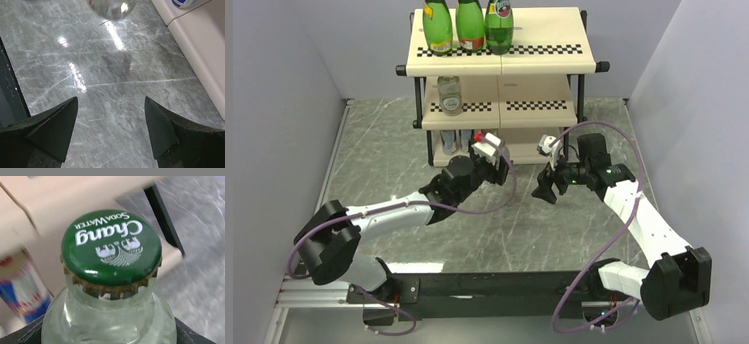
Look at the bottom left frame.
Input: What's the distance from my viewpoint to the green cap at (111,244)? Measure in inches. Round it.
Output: Approx. 2 in.
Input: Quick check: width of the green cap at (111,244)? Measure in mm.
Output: Approx. 26 mm.
